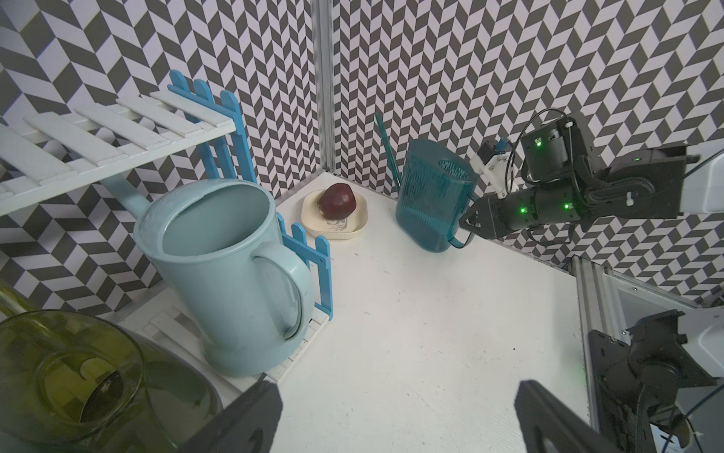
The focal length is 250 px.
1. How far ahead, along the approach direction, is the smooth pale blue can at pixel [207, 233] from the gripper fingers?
15.7 centimetres ahead.
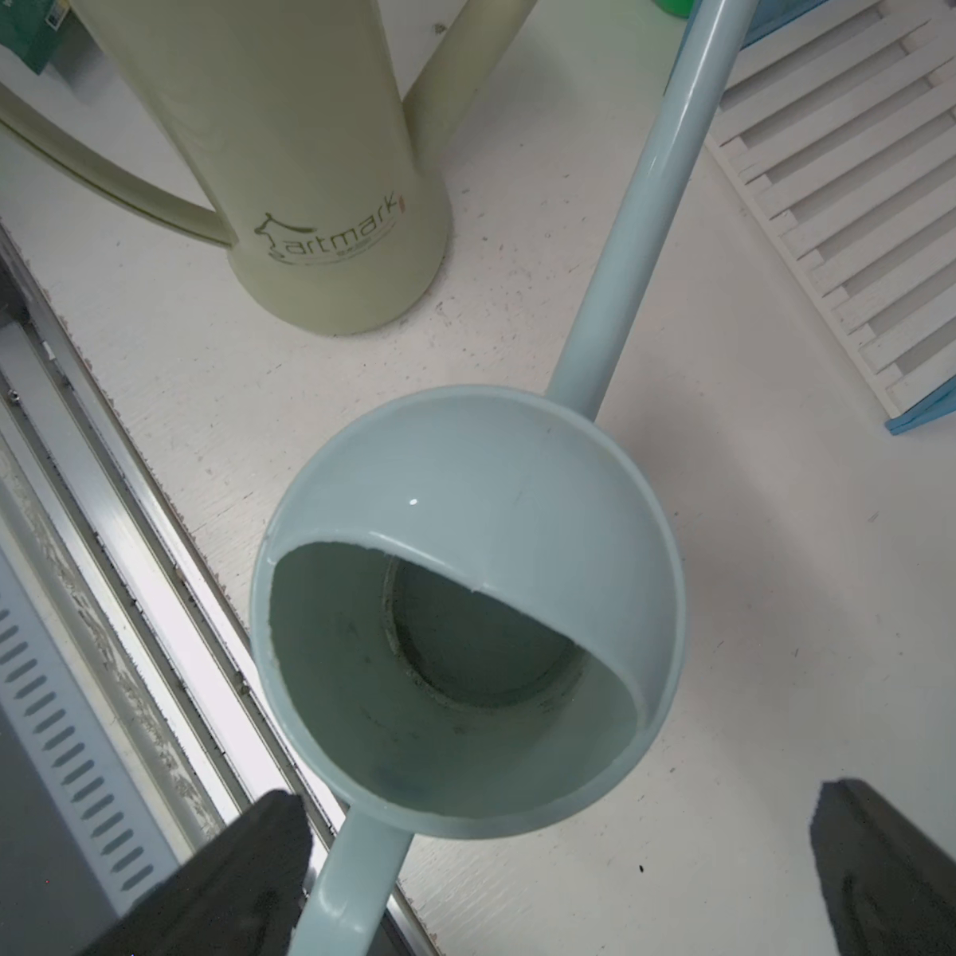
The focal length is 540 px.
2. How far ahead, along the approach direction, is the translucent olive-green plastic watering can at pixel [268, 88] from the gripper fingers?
16.9 centimetres ahead.
